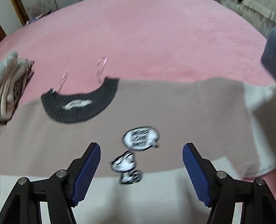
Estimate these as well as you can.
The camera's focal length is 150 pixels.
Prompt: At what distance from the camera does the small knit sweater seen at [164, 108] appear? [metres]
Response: 0.22 meters

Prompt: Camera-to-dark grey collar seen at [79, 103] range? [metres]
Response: 0.25 meters

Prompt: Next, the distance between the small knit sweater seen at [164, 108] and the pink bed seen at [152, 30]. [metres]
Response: 0.27 meters

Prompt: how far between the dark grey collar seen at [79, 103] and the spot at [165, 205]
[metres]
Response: 0.22 meters

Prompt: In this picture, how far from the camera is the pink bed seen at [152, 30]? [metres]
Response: 0.37 meters

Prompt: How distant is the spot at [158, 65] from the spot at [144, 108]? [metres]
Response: 0.11 meters

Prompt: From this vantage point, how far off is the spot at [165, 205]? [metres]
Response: 0.15 meters

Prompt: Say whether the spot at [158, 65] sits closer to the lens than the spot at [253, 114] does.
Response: nope

